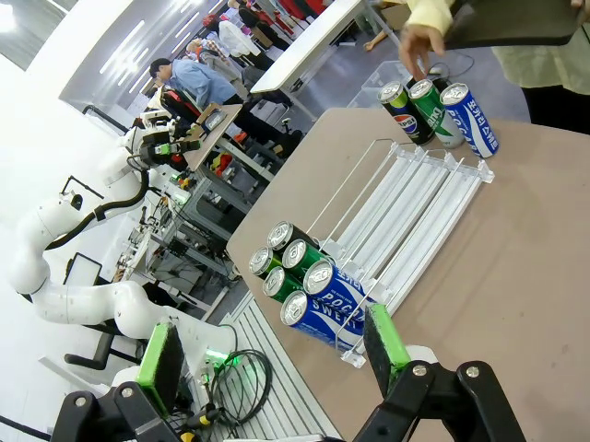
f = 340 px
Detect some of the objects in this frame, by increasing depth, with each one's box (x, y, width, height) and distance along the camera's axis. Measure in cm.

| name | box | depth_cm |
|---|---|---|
| blue soda can | [303, 260, 72, 61] | 43.6 |
| blue soda can | [441, 83, 58, 75] | 44.2 |
| blue soda can | [280, 291, 83, 59] | 44.7 |
| green soda can | [282, 239, 44, 43] | 50.7 |
| green soda can | [263, 267, 39, 36] | 50.8 |
| green soda can | [408, 79, 57, 69] | 51.1 |
| black soda can | [267, 221, 50, 34] | 56.8 |
| black soda can | [378, 81, 56, 64] | 56.8 |
| green soda can | [249, 247, 32, 32] | 57.1 |
| white can rack | [308, 139, 186, 228] | 58.0 |
| white table | [188, 292, 152, 150] | 71.2 |
| white table | [251, 0, 148, 122] | 186.9 |
| white table | [184, 104, 90, 78] | 240.6 |
| clear plastic bin | [362, 61, 48, 27] | 248.2 |
| clear plastic bin | [347, 87, 35, 21] | 256.5 |
| cardboard box | [251, 27, 22, 22] | 413.1 |

